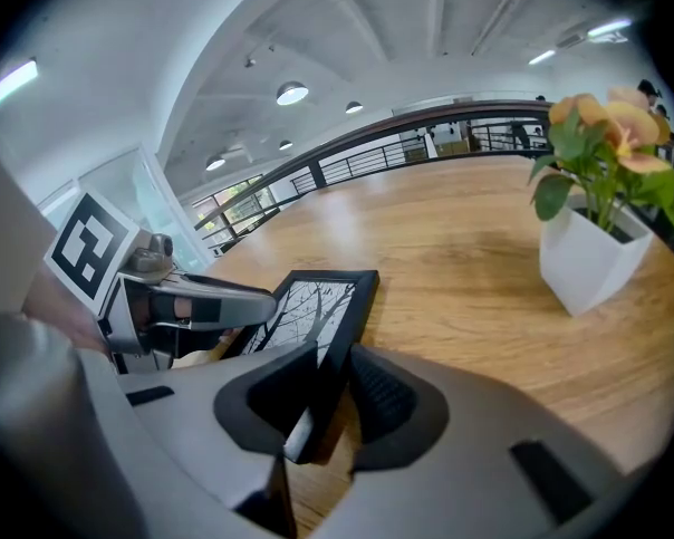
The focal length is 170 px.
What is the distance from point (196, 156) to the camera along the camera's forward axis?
9.290 feet

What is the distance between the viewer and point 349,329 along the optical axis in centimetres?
12.8

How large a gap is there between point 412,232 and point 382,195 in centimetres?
21.7

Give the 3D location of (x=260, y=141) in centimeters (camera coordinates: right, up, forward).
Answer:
(-223.6, 374.3, 391.2)

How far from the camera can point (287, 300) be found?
0.564 ft

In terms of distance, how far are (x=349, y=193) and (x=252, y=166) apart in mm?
5669

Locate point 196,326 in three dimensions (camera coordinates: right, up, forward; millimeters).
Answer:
(-104, -44, 101)

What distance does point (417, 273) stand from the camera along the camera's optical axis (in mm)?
152

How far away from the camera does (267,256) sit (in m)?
0.322

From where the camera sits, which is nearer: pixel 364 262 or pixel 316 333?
pixel 316 333

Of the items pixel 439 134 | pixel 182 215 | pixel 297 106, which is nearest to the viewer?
pixel 182 215

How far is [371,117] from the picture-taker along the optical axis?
4097mm

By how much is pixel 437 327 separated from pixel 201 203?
18.321ft

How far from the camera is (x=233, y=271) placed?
327mm

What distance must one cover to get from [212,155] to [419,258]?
17.255 ft

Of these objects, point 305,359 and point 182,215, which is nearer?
point 305,359

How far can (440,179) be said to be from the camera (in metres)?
0.359

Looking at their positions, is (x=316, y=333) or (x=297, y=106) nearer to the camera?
(x=316, y=333)

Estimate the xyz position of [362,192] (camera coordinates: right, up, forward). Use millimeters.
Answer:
(76, 230, 473)

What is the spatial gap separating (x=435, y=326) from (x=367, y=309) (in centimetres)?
5.4

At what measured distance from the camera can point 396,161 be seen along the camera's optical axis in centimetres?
464.7

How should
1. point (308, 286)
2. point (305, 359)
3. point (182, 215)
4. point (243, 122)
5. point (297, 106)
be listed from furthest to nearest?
point (297, 106) > point (243, 122) > point (182, 215) > point (308, 286) > point (305, 359)

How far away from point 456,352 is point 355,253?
15.7 centimetres
